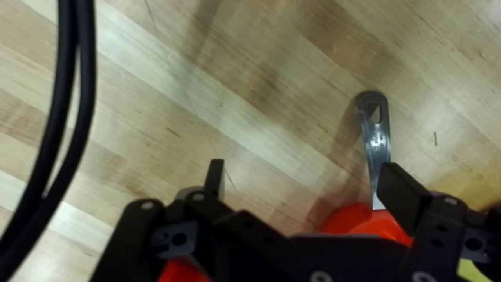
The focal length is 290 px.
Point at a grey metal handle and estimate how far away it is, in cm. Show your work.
Position in the image: (374, 130)
Edge pixels: (365, 151), (390, 148)
Span in pixels = √((390 - 365)² + (151 - 148)²) = 25 px
True span ≈ 1.6 cm
Depth = focal length × true span / span in pixels = 290 × 1.6 / 25 = 18.6 cm
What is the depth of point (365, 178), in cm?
21.1
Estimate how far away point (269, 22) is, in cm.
17.1
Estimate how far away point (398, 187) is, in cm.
14.1
